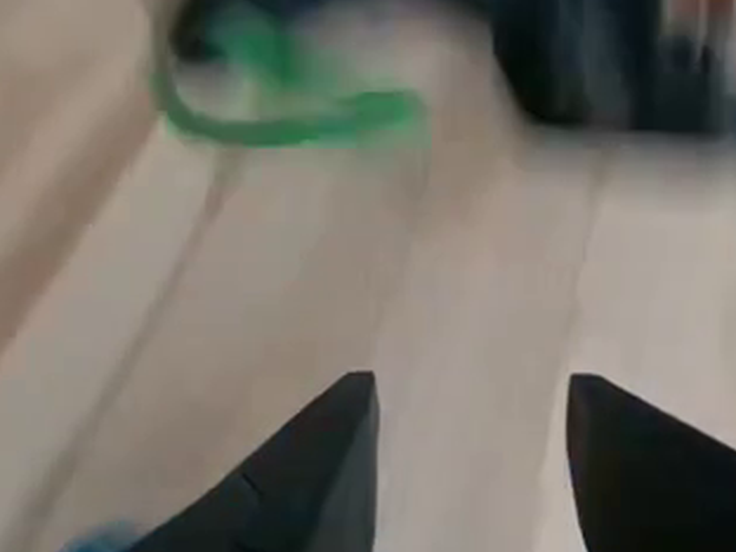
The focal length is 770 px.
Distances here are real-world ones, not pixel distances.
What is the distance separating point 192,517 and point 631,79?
0.145 meters

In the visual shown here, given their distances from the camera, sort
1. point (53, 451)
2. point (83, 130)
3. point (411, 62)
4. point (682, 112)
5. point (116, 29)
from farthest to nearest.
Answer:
point (411, 62) > point (116, 29) > point (83, 130) > point (53, 451) > point (682, 112)

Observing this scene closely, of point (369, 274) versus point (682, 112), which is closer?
point (682, 112)

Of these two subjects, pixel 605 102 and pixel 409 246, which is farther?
pixel 409 246

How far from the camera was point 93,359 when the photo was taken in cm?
32.2

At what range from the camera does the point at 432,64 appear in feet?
1.584

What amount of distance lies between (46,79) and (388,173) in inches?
7.12

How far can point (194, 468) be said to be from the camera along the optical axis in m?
0.311

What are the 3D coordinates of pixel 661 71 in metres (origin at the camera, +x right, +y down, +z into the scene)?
(0.066, -0.046, 0.170)

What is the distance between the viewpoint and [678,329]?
1.401 ft

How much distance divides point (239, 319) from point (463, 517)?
0.133m

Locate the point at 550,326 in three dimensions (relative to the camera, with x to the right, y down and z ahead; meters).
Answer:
(0.096, 0.027, 0.401)

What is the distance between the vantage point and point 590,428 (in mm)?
93

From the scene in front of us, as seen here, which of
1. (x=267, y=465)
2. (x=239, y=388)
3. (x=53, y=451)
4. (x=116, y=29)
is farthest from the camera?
(x=116, y=29)

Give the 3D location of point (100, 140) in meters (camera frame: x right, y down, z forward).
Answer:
(-0.130, -0.066, 0.379)

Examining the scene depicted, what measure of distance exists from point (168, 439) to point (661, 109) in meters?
0.229

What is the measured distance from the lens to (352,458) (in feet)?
0.288

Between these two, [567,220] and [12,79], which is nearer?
[12,79]

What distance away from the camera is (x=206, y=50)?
0.346 feet

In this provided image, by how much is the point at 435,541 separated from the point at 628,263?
0.209 meters

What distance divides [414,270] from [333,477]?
0.319m

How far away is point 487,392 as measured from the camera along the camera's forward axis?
36.9 cm

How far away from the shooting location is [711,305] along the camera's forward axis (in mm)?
445
